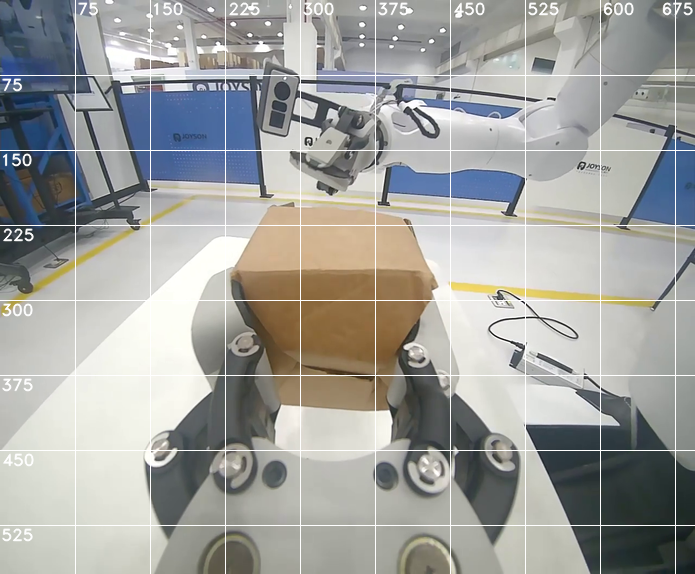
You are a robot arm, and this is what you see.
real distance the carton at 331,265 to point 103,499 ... 315 millimetres
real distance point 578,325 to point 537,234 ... 1401 millimetres
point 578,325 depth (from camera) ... 1380 millimetres
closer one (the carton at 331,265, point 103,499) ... the carton at 331,265
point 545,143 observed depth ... 344 millimetres
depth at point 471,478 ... 67 millimetres
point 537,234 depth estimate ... 2411 millimetres
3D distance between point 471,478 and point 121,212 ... 2829 millimetres
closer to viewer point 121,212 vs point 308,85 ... point 121,212
